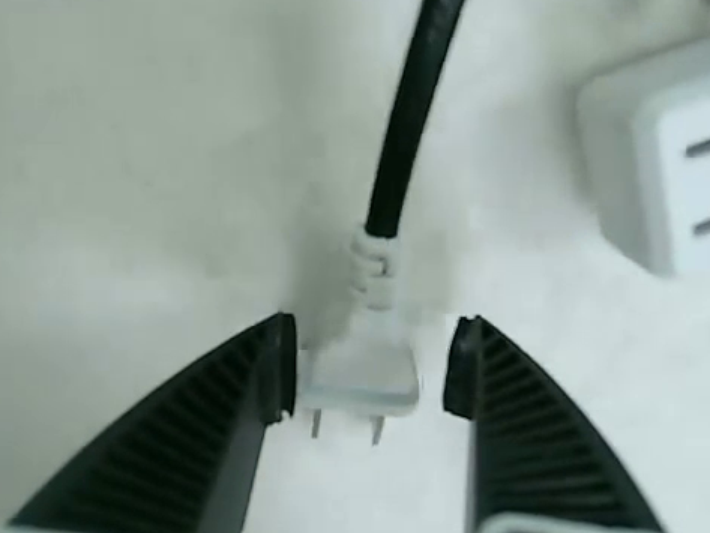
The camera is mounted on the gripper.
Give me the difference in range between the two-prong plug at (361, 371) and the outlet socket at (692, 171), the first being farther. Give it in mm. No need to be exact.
The two-prong plug at (361, 371) sits 27 mm further back.
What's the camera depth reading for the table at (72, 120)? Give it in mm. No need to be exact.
About 115 mm from the camera.
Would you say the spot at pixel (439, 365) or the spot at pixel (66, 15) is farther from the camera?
The spot at pixel (439, 365) is farther.
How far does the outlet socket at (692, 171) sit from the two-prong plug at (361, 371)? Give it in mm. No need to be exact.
Straight line: 63 mm.
